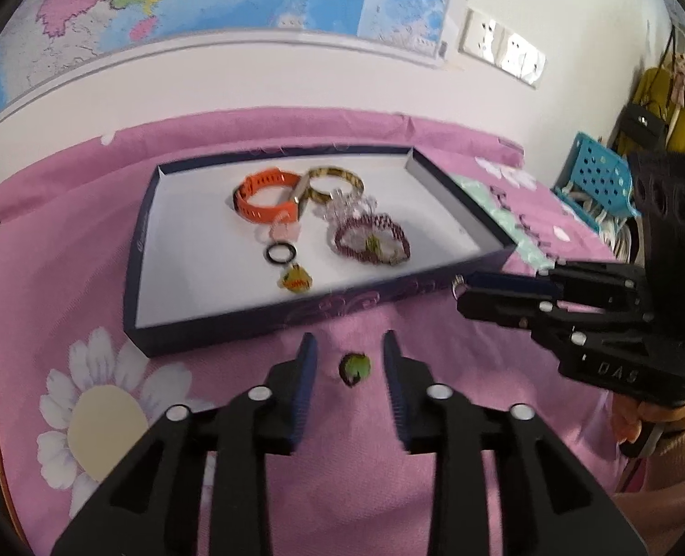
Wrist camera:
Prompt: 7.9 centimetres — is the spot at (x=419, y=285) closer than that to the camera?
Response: no

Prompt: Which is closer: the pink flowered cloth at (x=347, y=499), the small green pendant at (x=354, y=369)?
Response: the pink flowered cloth

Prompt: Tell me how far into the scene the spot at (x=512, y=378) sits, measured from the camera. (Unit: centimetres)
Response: approx. 16.1 centimetres

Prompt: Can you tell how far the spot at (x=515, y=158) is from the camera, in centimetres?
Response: approx. 49.8 centimetres

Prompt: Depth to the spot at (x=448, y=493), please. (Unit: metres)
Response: approx. 0.042 metres

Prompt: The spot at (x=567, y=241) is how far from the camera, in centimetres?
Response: approx. 30.3 centimetres

